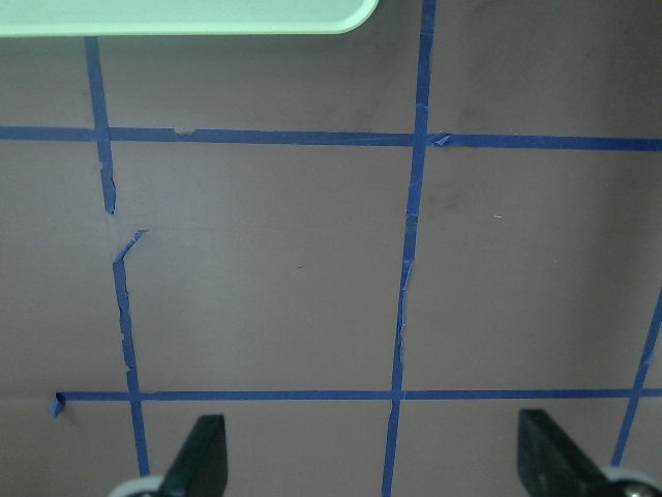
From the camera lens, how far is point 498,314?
431 mm

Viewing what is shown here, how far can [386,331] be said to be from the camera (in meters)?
0.432

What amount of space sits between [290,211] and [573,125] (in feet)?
0.768

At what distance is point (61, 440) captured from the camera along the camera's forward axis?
45.7 cm

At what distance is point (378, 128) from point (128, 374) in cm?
30.9

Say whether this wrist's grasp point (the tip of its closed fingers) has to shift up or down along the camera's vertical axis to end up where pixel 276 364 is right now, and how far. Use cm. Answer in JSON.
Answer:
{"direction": "down", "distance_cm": 4.7}

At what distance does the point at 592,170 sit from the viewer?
39.0 cm

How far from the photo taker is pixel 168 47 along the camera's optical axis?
1.134 ft

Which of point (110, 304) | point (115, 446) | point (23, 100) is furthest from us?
point (115, 446)

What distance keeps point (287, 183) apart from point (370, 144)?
0.239 feet

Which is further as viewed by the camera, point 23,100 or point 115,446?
point 115,446

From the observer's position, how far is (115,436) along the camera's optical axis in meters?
0.458

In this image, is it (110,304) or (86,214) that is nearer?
(86,214)

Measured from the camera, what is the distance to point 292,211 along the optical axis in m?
0.391

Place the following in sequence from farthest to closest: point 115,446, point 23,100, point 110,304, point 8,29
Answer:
1. point 115,446
2. point 110,304
3. point 23,100
4. point 8,29

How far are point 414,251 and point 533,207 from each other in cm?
10.4

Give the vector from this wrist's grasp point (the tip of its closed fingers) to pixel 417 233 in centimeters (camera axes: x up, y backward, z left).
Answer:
(7.2, -24.2, -5.9)

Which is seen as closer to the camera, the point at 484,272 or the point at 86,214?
the point at 86,214

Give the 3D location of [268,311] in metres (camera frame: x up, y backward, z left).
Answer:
(-0.053, -0.420, 0.056)

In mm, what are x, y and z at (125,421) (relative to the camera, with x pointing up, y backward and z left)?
(-162, -453, 195)

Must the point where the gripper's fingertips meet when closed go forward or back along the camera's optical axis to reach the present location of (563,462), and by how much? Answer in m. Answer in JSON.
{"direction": "back", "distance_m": 0.044}

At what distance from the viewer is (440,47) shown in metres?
0.353

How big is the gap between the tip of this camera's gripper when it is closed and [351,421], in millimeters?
323

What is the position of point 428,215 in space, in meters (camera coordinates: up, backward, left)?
(0.028, -0.397, -0.080)

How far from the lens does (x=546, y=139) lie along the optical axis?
380 millimetres

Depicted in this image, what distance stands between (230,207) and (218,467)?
0.274m

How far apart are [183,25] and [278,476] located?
41.5cm
